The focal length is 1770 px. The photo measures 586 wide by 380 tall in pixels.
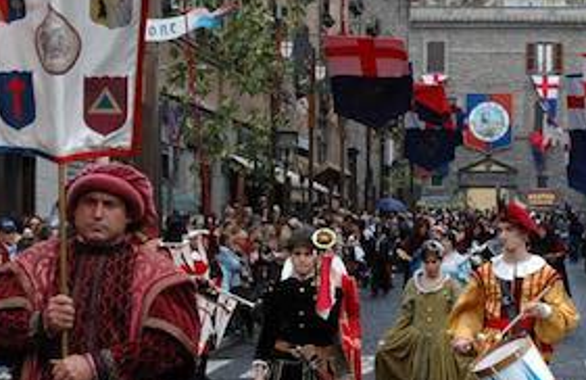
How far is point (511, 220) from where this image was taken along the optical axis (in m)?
10.1

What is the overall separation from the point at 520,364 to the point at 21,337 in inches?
186

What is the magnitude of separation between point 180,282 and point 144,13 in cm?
97

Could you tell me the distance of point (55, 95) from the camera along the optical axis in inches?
223

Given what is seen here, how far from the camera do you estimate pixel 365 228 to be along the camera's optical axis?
3925cm

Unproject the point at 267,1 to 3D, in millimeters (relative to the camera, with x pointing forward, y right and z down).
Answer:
(36785, -513, -3889)

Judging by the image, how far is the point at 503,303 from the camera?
33.1 feet

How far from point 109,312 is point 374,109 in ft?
99.8

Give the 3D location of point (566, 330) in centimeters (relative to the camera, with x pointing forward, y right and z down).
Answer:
(996, 154, 79)

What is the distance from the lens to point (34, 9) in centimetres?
562

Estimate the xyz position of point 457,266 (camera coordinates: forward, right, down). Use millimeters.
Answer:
(16018, 1493, 689)

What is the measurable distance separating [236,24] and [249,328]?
6.97 meters

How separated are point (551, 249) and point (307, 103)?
19.1 metres

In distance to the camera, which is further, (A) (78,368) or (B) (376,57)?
(B) (376,57)

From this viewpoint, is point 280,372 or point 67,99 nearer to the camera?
point 67,99

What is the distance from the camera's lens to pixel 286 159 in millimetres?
41677

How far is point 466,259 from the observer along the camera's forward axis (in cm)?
1700

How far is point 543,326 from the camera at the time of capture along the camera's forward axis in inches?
392

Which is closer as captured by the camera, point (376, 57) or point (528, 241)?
point (528, 241)

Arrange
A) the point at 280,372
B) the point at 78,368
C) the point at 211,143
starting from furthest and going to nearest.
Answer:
the point at 211,143
the point at 280,372
the point at 78,368

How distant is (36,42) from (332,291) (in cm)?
511

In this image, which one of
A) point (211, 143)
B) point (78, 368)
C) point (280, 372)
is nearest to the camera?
point (78, 368)

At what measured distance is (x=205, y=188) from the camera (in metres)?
30.7
